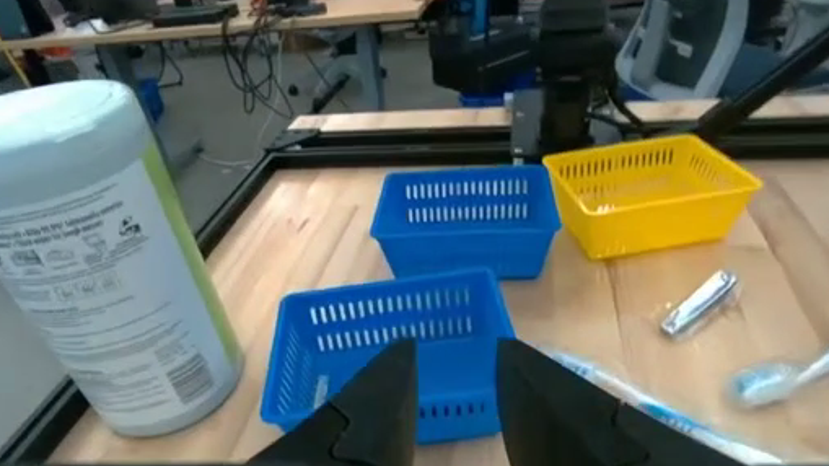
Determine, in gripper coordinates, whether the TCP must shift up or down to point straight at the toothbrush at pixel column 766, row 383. down
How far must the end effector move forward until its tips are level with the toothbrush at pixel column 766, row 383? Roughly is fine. 0.20 m
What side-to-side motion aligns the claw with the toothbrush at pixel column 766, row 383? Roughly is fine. right by 0.22 m
